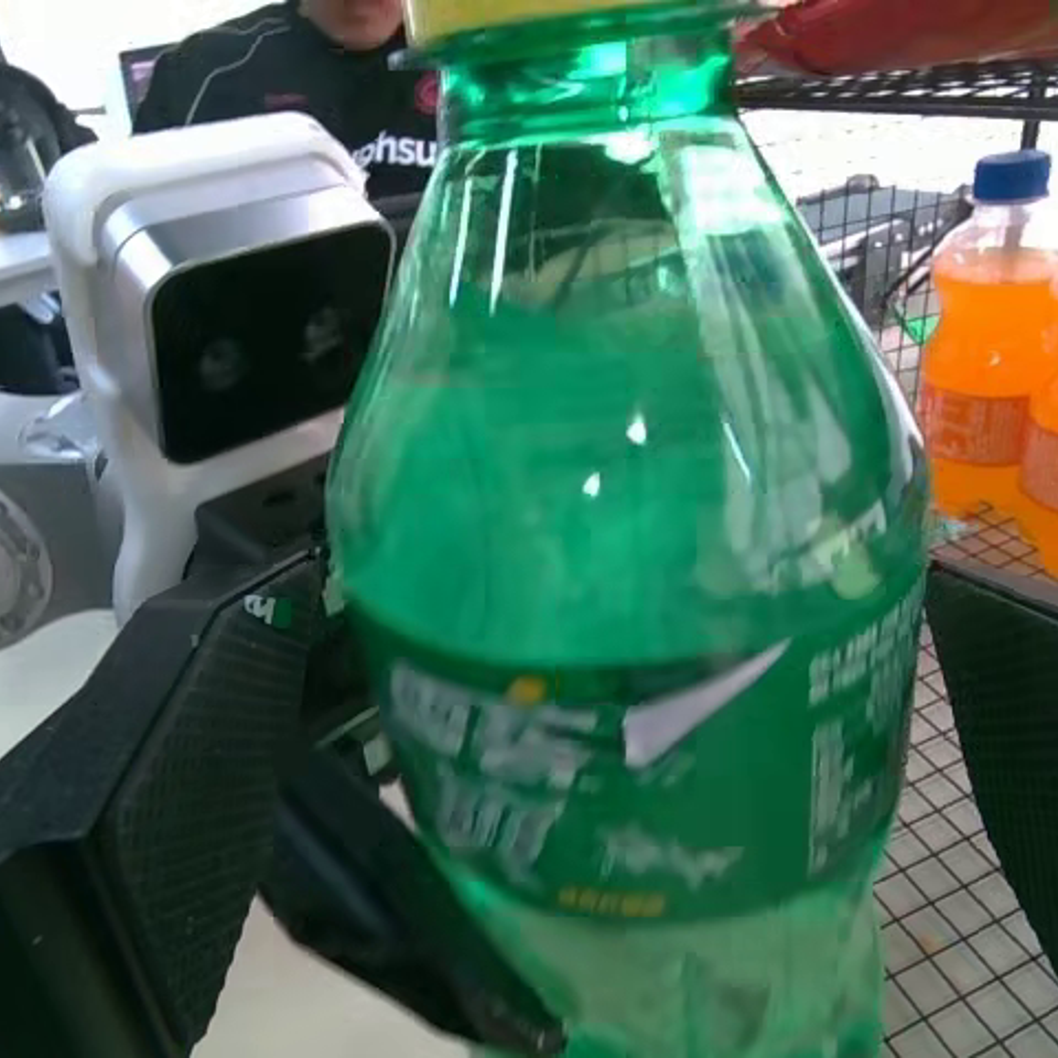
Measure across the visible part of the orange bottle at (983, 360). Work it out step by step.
Real size ≈ 15.8 cm
Edges: (952, 516), (1025, 151)
Apparent size = √((1025 − 952)² + (516 − 151)²) = 372 px
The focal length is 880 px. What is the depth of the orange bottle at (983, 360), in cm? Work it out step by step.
Distance = focal length × real size ÷ apparent size = 880 × 15.8 ÷ 372 = 37.4 cm
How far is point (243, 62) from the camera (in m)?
0.867
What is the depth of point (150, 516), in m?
0.147
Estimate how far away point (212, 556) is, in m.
0.143
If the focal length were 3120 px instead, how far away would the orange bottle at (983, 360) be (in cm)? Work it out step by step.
Distance = focal length × real size ÷ apparent size = 3120 × 15.8 ÷ 372 = 132.5 cm
